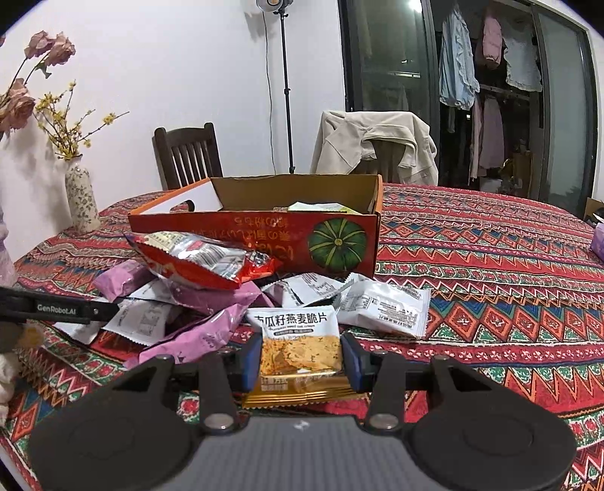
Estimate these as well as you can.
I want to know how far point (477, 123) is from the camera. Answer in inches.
90.5 inches
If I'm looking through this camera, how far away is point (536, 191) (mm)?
2515 millimeters
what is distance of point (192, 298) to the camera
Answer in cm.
20.9 centimeters
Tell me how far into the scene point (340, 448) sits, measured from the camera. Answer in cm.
4.8 centimeters
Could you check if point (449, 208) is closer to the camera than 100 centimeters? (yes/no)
yes
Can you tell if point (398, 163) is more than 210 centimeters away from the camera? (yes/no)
no
